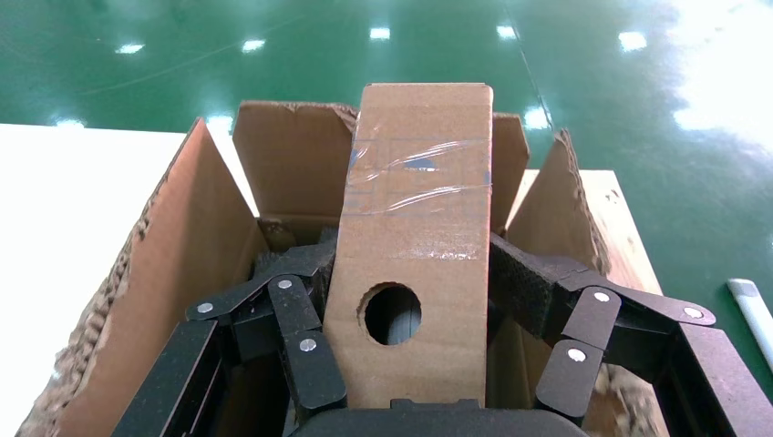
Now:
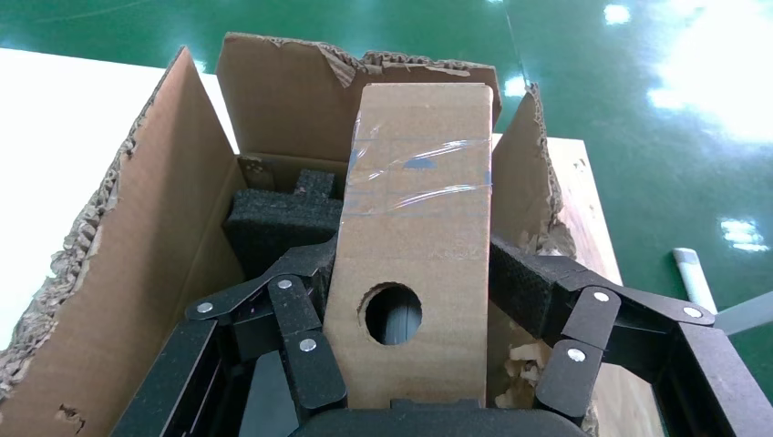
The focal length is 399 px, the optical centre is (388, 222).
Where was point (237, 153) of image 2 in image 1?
[257, 215]
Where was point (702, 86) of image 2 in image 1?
[735, 106]
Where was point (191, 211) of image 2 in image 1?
[209, 283]
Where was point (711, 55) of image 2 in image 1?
[740, 73]
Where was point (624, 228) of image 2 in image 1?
[668, 260]
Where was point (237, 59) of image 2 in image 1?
[253, 126]
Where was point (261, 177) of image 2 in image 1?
[282, 236]
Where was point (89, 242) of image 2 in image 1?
[97, 334]
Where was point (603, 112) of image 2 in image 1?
[631, 140]
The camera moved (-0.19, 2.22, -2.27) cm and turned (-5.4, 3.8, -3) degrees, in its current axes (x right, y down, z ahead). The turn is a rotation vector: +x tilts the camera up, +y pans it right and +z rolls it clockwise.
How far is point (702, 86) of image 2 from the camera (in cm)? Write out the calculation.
In image 1: (735, 106)
Lens distortion: small
Corrected for the turn = (735, 106) rotated by (5.4, -3.8, 3) degrees = (706, 89)
Parallax in x = 706 - 702 = 4 px, too small to triangulate
Estimated depth ≈ 167.0 cm
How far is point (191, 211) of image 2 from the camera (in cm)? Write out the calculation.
In image 1: (209, 283)
Lens distortion: small
Corrected for the turn = (209, 283) rotated by (5.4, -3.8, 3) degrees = (176, 236)
Parallax in y = 236 - 211 = 25 px
Pixels from centre = 236 - 222 = 14 px
Depth = (focal length · move down - pixels from centre · move ahead) / parallax = (399 · 2.22 - 14 · (-2.27)) / 25 = (885.78 - (-31.78)) / 25 = 917.56 / 25 = 36.7 cm
